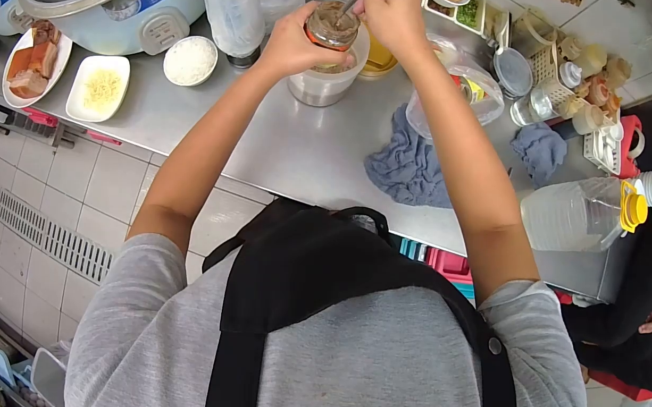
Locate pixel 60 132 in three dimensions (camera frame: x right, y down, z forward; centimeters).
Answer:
(-121.4, -31.5, 110.7)

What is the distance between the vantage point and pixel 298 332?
0.208 metres

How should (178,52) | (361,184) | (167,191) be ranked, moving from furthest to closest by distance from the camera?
(361,184)
(178,52)
(167,191)

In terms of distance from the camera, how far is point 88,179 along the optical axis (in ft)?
4.186

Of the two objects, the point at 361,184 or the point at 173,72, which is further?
the point at 361,184

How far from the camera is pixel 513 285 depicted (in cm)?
26.1

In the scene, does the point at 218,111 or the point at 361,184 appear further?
the point at 361,184

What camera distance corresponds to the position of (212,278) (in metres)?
0.242

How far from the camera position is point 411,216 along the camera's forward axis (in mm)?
633

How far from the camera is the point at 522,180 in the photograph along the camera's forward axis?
682 millimetres

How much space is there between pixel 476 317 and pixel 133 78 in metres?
0.720

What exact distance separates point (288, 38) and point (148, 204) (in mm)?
265

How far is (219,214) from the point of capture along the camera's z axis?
136.2 cm

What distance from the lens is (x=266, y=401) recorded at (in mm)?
156

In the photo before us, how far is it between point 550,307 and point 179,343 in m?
0.307

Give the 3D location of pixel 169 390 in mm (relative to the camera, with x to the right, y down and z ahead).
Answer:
(-91, 112, 154)

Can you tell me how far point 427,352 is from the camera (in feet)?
0.675

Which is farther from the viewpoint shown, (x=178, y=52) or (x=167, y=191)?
(x=178, y=52)

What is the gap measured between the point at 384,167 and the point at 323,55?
279 mm

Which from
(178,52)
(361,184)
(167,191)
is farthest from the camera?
(361,184)

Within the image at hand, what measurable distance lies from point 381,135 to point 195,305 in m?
0.561

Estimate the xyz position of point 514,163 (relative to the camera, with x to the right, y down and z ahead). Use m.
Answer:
(0.450, -0.091, 0.681)

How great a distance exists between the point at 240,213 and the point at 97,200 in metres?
0.718
